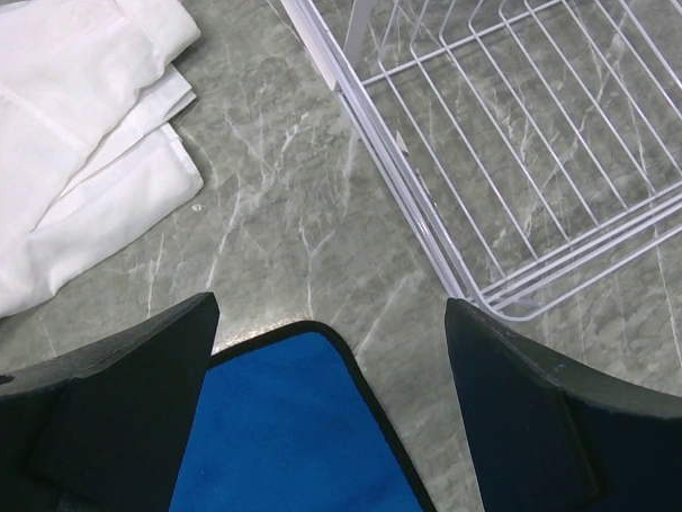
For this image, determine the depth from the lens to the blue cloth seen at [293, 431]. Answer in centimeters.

31.8 centimeters

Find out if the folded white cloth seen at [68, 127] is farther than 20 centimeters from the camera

yes

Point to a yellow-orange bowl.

no yellow-orange bowl in this image

